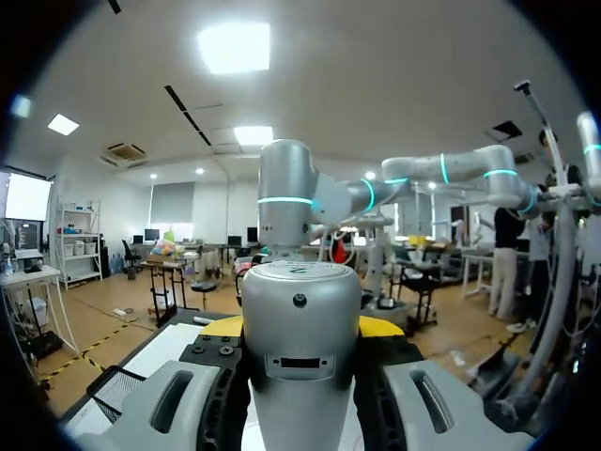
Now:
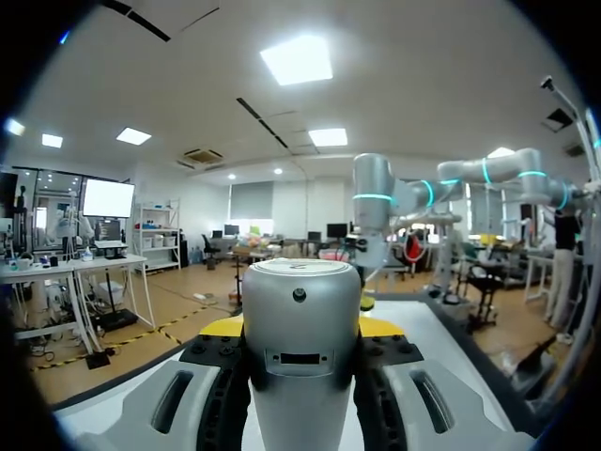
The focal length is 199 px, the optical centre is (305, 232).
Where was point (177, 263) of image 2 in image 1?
[99, 273]
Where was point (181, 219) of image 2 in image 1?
[102, 223]
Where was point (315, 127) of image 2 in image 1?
[241, 123]
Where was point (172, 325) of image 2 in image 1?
[95, 349]
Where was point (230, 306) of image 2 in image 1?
[150, 323]
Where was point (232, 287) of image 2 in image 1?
[151, 300]
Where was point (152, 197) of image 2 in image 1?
[75, 198]
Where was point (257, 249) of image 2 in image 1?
[171, 257]
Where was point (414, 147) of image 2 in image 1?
[344, 149]
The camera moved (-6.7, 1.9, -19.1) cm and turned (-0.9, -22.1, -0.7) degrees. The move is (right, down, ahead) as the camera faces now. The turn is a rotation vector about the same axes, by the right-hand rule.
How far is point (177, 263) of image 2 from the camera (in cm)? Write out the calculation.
Match in image 1: (99, 273)
Lens distortion: too large to triangulate
Depth ~ 416.9 cm
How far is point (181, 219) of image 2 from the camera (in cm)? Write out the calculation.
Match in image 1: (102, 223)
Lens distortion: too large to triangulate
Depth ~ 460.6 cm
